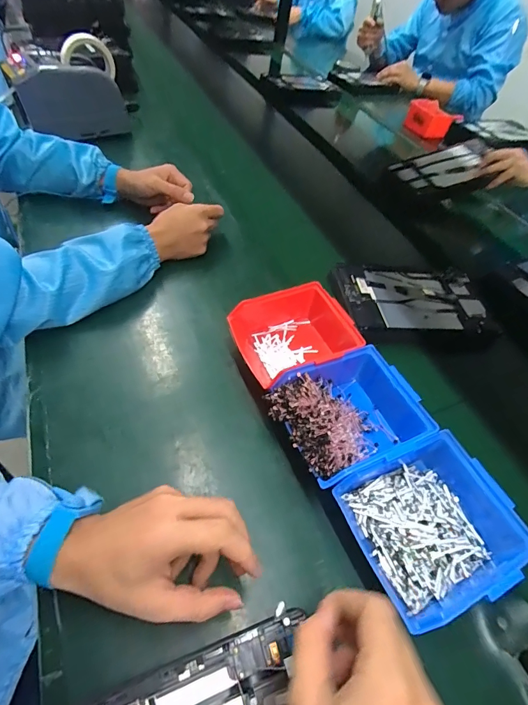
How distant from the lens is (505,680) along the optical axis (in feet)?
1.043

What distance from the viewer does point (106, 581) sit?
263 mm

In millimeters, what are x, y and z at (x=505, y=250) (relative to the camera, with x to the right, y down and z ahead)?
(621, -264, 947)

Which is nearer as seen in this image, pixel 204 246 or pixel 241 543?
pixel 241 543

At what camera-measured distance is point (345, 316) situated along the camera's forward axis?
479 mm

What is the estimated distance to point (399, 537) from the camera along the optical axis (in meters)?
0.357

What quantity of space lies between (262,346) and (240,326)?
4.0 centimetres

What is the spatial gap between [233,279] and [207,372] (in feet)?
0.622

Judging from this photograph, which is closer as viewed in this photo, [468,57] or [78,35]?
[78,35]

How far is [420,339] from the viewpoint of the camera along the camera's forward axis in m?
0.569

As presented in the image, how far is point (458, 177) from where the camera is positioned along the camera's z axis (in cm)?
84.5

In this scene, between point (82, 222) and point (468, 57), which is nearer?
point (82, 222)

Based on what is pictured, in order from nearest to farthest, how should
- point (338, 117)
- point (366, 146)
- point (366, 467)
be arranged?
1. point (366, 467)
2. point (338, 117)
3. point (366, 146)

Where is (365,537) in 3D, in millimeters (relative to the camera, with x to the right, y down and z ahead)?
(95, 174, 356)

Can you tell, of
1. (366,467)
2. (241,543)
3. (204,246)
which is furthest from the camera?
(204,246)

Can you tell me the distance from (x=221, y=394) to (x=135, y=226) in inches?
10.66

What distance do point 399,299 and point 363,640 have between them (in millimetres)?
473

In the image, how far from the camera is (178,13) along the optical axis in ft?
5.264

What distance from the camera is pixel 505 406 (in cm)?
60.4

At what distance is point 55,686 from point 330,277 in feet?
1.894

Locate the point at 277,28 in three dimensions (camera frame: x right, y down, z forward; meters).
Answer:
(0.055, -1.340, 1.473)

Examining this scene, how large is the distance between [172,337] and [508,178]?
2.623 feet

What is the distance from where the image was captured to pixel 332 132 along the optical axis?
5.300ft
